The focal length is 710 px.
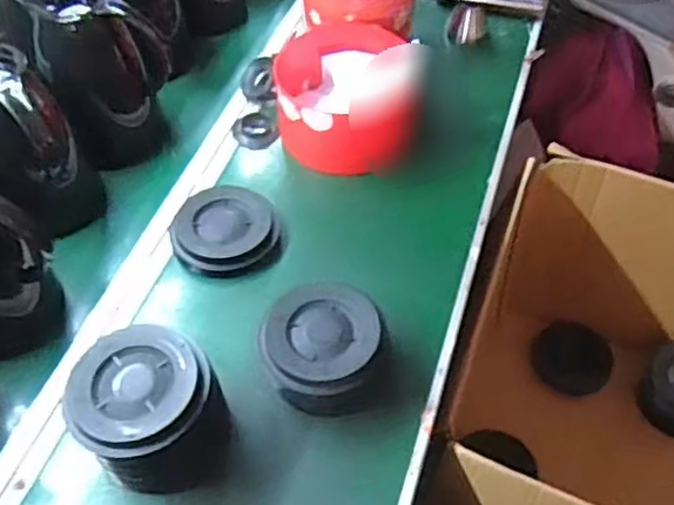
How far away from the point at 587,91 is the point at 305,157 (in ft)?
2.302

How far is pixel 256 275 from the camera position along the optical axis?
82.4 cm

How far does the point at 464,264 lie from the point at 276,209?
0.237 metres

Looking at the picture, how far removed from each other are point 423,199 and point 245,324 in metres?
0.274

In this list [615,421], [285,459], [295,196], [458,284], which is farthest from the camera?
[615,421]

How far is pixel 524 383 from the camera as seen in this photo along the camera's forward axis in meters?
1.156

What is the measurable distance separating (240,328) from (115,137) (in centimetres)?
29.7

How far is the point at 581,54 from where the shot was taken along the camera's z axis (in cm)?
133.1

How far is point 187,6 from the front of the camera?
1042mm

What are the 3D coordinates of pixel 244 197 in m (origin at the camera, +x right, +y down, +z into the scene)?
(-0.108, -0.064, 0.841)

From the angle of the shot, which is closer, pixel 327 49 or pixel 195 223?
pixel 195 223

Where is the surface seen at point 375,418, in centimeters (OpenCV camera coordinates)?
(3.7, 16.3, 69.8)

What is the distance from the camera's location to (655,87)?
131.2cm

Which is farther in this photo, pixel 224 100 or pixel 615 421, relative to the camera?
pixel 615 421

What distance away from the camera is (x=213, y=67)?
1034 mm

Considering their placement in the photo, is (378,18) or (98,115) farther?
(378,18)

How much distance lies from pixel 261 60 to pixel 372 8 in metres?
0.185

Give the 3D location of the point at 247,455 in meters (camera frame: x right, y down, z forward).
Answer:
(-0.085, 0.193, 0.678)

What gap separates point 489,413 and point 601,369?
195 millimetres

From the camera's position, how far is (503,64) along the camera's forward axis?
1.039m

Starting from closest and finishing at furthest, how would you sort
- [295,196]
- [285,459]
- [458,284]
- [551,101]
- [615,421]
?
1. [285,459]
2. [458,284]
3. [295,196]
4. [615,421]
5. [551,101]

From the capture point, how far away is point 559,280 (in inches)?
45.45

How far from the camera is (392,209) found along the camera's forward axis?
879 millimetres
